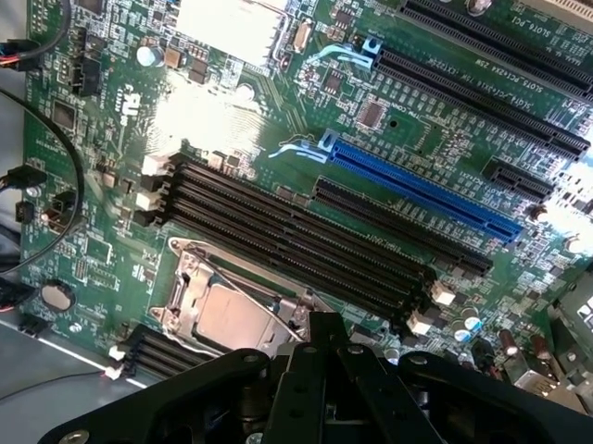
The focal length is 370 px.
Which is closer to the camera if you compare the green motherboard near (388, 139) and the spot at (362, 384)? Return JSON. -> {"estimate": "spot at (362, 384)"}
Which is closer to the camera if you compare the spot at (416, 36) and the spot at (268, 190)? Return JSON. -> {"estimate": "spot at (416, 36)"}
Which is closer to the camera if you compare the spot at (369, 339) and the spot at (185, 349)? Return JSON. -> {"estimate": "spot at (369, 339)"}
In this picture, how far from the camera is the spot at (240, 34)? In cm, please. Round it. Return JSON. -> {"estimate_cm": 15}
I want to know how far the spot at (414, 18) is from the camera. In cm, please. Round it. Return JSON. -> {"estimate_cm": 13}
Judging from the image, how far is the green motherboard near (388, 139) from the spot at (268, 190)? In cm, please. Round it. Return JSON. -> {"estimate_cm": 6}
